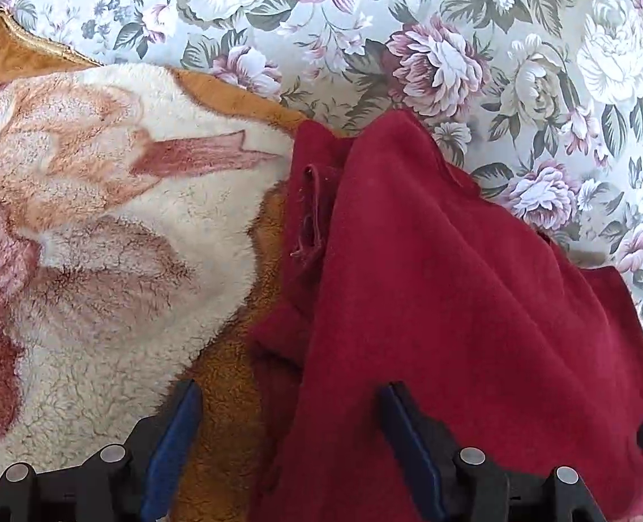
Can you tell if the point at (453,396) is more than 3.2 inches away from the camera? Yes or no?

yes

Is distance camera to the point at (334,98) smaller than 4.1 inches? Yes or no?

no

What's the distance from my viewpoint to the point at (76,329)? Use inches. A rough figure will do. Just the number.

4

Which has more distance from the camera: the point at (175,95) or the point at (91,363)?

point at (175,95)

